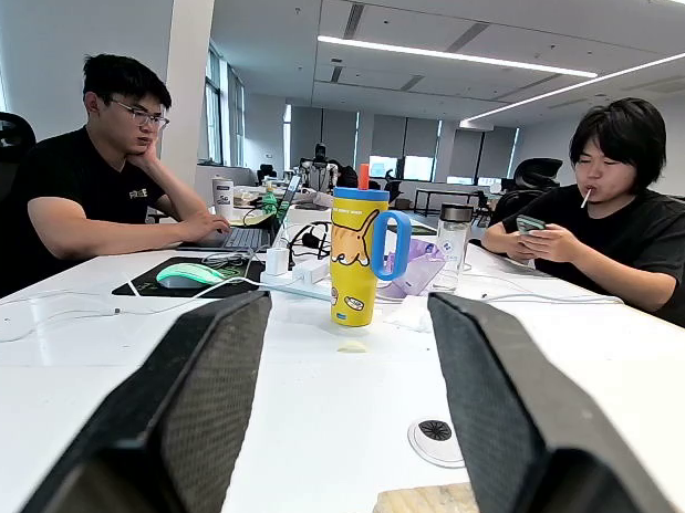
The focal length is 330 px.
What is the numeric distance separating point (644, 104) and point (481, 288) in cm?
62.8

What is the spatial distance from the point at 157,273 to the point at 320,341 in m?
0.432

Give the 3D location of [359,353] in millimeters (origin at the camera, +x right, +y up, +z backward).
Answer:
(22, -130, -441)

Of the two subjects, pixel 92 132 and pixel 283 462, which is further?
pixel 92 132

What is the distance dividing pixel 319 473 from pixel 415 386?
163 mm

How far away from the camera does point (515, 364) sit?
0.194ft

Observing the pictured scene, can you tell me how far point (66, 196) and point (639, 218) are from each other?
1492 mm

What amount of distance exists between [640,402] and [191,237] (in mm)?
968

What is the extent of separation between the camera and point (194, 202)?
1236 mm

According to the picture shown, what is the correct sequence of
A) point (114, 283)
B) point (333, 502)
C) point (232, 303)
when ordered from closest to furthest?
point (232, 303), point (333, 502), point (114, 283)

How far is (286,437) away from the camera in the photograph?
0.289 metres

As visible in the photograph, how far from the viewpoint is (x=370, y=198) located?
18.78 inches

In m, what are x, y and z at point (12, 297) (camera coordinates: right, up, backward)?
(-0.531, -0.067, -0.537)

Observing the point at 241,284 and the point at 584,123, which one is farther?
the point at 584,123

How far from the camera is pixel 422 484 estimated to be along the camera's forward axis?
9.86 inches

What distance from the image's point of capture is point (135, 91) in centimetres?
95.0

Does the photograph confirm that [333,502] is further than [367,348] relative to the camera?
No

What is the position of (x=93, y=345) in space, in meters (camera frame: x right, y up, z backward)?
(-0.309, -0.111, -0.413)

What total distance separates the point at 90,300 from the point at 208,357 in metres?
0.623

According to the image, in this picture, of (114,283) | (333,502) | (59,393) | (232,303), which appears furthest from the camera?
(114,283)

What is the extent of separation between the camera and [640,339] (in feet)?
1.769

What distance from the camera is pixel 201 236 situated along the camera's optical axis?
0.970 metres

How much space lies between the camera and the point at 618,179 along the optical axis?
871mm
